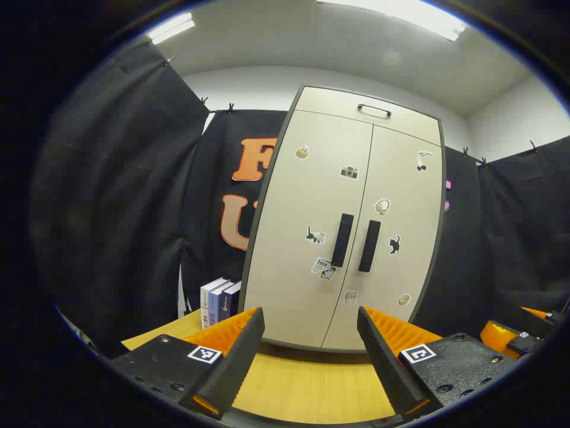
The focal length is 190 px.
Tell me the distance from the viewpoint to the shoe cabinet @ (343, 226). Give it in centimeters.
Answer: About 45.0 centimeters from the camera.
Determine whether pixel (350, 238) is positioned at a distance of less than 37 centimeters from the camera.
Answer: No
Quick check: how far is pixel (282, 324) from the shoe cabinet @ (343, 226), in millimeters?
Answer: Best guess: 386 millimeters.
